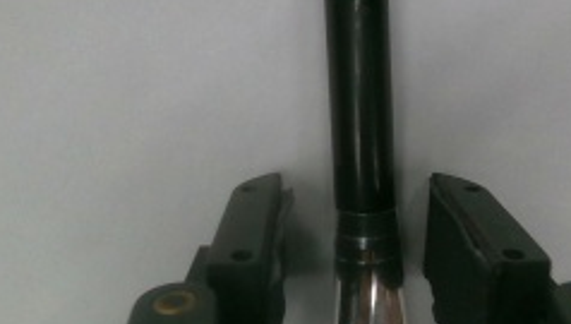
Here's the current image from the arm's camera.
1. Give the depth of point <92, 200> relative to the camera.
11.1 cm.
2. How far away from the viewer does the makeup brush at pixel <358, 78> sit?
8.4 cm.
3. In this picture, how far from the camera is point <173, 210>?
11.0 cm.
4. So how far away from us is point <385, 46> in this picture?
8.5 cm.
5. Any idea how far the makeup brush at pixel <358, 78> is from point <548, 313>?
4.4 cm.
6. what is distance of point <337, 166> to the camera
8.8 cm.
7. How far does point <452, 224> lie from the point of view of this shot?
7.9 cm.
